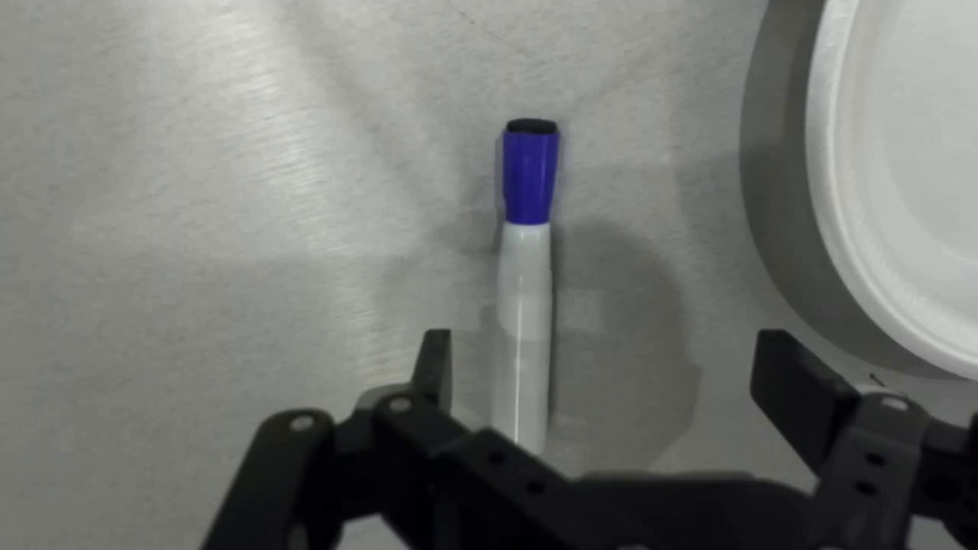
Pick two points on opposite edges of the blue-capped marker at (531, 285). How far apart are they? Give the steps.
Physical size: about 1.9 cm
Edges: (497, 284), (552, 286)
Apparent size = sqrt((552 - 497)^2 + (286 - 284)^2) = 55 px
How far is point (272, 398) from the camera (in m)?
0.227
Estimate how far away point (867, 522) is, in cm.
7.6
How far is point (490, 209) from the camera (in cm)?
19.9
